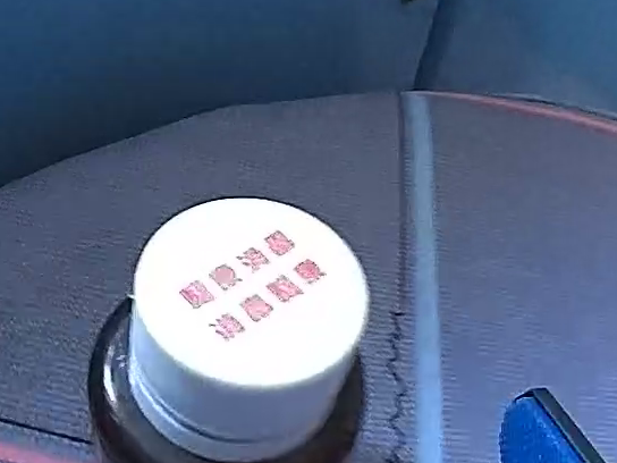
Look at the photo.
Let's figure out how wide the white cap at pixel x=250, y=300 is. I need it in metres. 0.029 m.
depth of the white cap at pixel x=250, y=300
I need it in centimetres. 9.0 cm.
